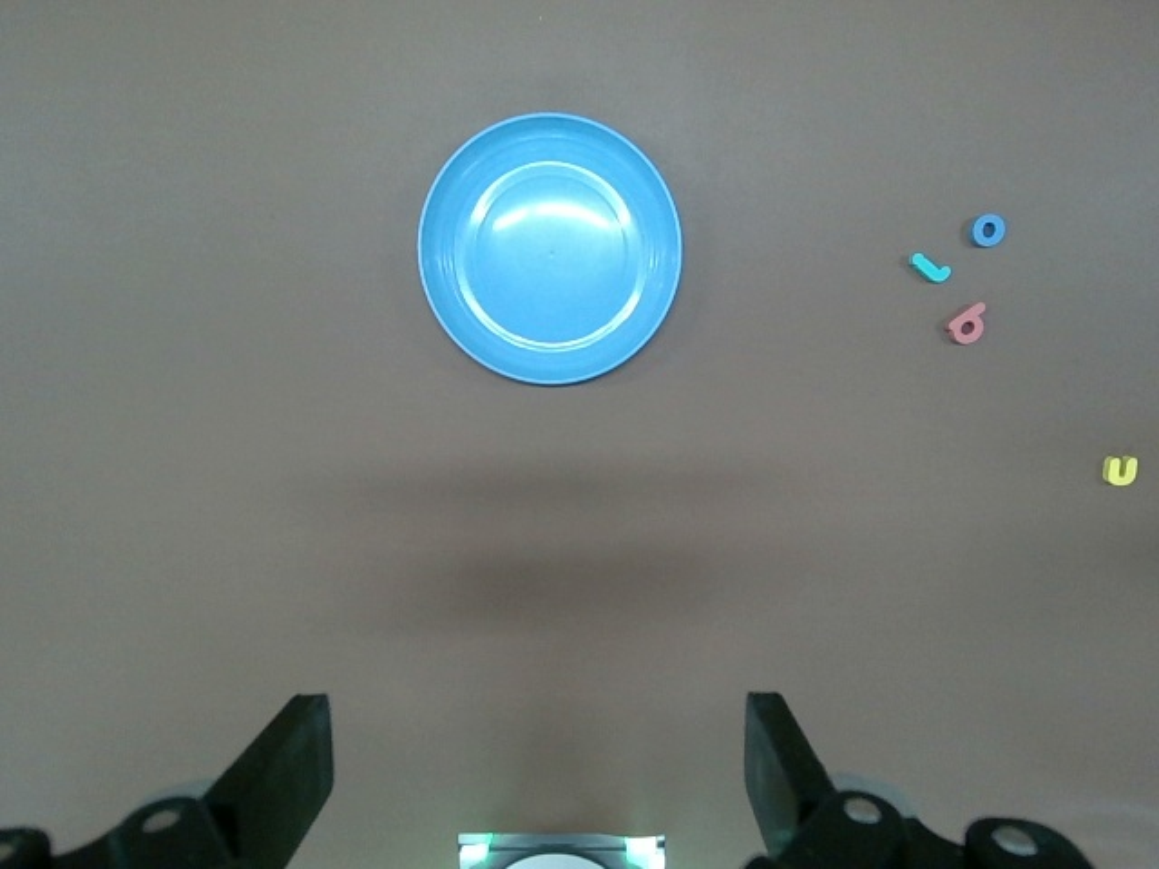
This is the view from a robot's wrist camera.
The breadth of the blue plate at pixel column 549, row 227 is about 20 cm.
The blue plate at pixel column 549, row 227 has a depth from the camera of 54 cm.
